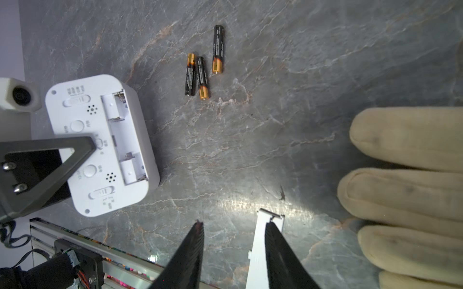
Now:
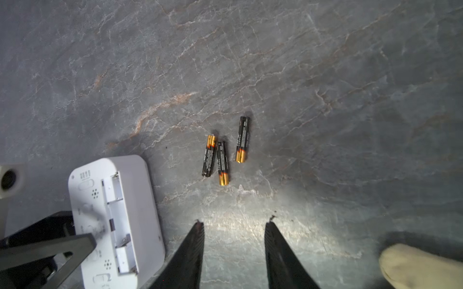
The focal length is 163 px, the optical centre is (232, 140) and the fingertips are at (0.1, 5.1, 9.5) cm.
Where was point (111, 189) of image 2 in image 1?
[114, 107]
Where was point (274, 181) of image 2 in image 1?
[249, 85]
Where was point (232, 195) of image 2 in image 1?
[213, 110]
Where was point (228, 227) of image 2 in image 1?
[212, 142]
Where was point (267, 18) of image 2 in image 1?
out of view
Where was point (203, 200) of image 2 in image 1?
[189, 121]
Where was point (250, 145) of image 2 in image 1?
[226, 56]
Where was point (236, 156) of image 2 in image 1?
[213, 66]
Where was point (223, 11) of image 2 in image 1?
out of view
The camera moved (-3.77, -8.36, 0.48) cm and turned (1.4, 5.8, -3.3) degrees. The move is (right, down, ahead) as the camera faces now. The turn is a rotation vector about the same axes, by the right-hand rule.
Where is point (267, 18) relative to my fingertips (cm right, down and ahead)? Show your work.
Same point in image 1: out of view, so can't triangulate
Depth ≈ 16.1 cm
Right of the camera ≈ 3.4 cm
Down from the camera ≈ -11.3 cm
From the fingertips = (right, down, depth) - fingertips = (3.4, -11.3, 16.1) - (0.1, 5.1, 9.5) = (3.3, -16.4, 6.6) cm
Would the fingertips close on that exact spot? no
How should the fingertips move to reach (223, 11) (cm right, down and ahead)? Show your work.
Same point in image 1: out of view, so can't triangulate
Depth ≈ 17.8 cm
Right of the camera ≈ -1.0 cm
Down from the camera ≈ -13.2 cm
From the fingertips = (right, down, depth) - fingertips = (-1.0, -13.2, 17.8) - (0.1, 5.1, 9.5) = (-1.1, -18.3, 8.3) cm
Would the fingertips close on that exact spot? no
